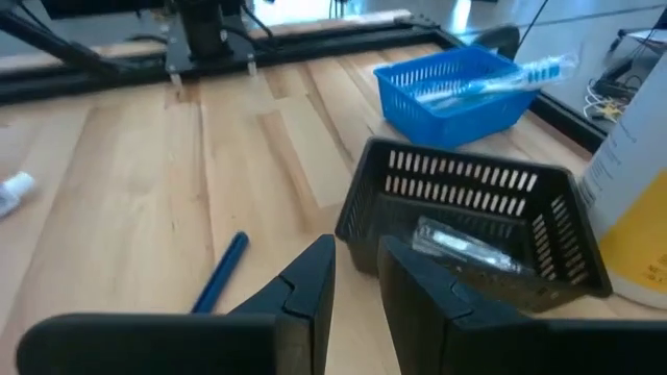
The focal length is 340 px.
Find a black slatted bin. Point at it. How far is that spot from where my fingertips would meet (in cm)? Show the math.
Where the fingertips would meet: at (363, 248), depth: about 10.9 cm
Black slatted bin: at (505, 199), depth: about 27.8 cm
Ahead = object depth - fingertip depth = 27.8 - 10.9 = 16.9 cm
Right of the fingertips: about 13.4 cm
Down from the fingertips: about -1.1 cm
Total distance = sqrt(ahead^2 + right^2 + down^2) = sqrt(16.9^2 + 13.4^2 + (-1.1)^2) = 21.6 cm
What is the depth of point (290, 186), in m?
0.320
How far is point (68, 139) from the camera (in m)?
0.381
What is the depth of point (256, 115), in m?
0.414
